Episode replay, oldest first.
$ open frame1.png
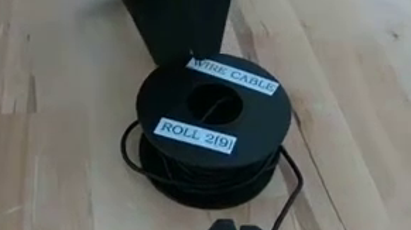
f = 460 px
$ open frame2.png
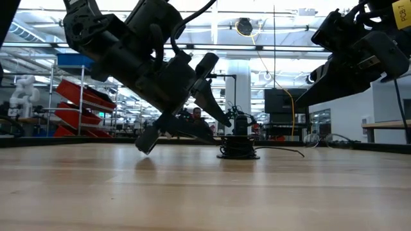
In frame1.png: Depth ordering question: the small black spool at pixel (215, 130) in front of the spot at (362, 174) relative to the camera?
Yes
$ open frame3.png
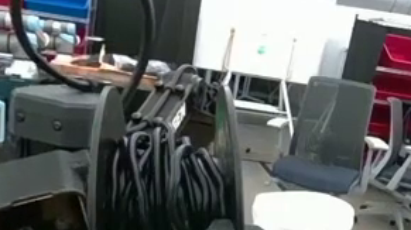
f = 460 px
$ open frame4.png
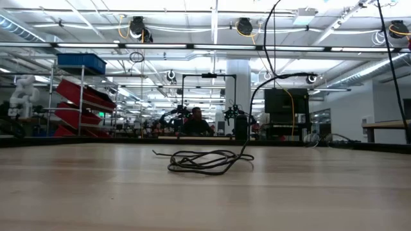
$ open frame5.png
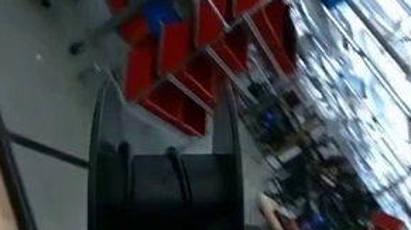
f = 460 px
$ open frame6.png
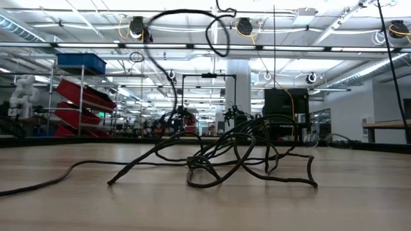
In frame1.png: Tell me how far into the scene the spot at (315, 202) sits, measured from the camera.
Around 210 mm.
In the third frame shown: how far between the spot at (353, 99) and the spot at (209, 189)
~3084 mm
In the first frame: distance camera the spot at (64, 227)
Looks like 192 mm.
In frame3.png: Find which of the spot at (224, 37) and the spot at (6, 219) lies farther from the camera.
The spot at (224, 37).
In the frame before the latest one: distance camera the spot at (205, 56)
That's 3357 mm.
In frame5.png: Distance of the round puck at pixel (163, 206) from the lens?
120 mm, roughly.
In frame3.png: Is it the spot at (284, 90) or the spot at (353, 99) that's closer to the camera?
That would be the spot at (353, 99).
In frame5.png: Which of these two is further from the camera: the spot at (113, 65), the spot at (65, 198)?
The spot at (113, 65) is more distant.
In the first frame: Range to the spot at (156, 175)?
202 mm.
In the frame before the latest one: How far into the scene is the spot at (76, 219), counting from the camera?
About 2267 mm from the camera.
